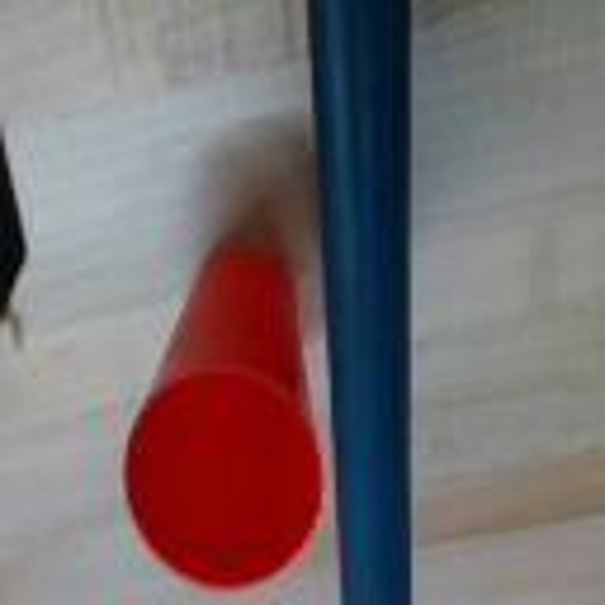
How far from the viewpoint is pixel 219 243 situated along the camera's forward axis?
0.271 meters

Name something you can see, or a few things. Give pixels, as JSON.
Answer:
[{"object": "red cup", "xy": [224, 451]}]

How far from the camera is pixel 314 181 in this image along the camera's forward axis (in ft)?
0.859
